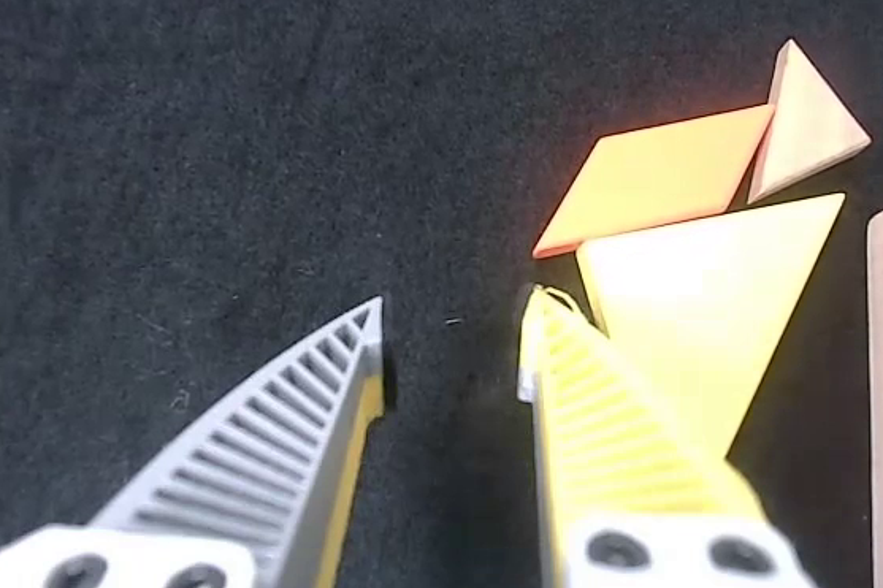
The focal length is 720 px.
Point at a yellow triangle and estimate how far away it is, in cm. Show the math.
Pixel: (696, 297)
Endpoints: (597, 239), (783, 325)
Apparent span = √((783 - 597)² + (325 - 239)²) = 205 px
Actual span ≈ 4.6 cm
Depth = focal length · actual span / apparent span = 720 · 4.6 / 205 = 16.2 cm
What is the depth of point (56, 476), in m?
0.154
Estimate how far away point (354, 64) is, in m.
0.194
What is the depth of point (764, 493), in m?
0.158
